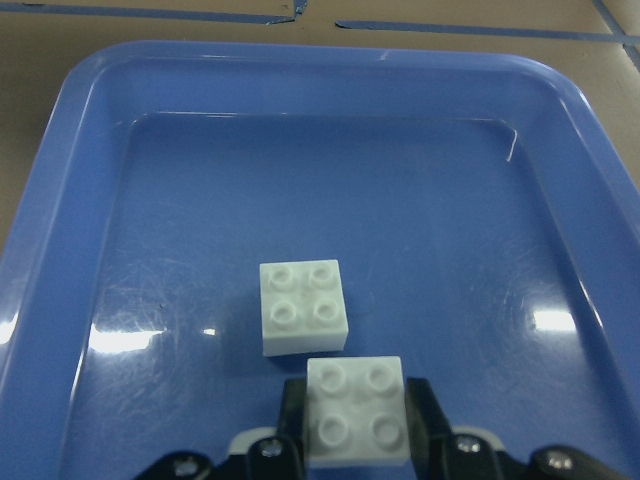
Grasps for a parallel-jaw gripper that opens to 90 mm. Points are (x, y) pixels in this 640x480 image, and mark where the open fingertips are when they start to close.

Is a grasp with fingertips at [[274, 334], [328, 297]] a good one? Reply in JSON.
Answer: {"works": false, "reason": "too_narrow"}

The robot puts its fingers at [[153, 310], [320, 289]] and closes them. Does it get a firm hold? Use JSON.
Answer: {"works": false, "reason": "finger_hits_object"}

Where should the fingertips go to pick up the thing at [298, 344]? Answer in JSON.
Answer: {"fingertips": [[232, 316], [365, 306]]}

